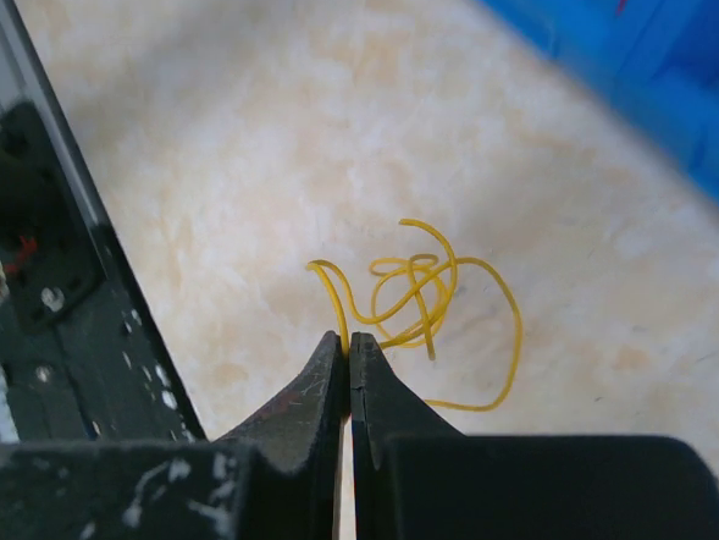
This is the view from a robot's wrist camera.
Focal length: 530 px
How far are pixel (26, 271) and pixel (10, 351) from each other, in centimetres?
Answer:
5.6
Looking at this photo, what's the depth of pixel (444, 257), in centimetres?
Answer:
28.0
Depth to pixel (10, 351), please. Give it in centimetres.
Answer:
36.9
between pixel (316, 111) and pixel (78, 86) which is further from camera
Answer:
pixel (78, 86)
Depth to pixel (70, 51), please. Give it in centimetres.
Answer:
44.2
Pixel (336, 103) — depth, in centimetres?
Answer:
33.0
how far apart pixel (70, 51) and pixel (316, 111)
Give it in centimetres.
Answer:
25.5
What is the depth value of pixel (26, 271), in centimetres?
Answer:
37.5
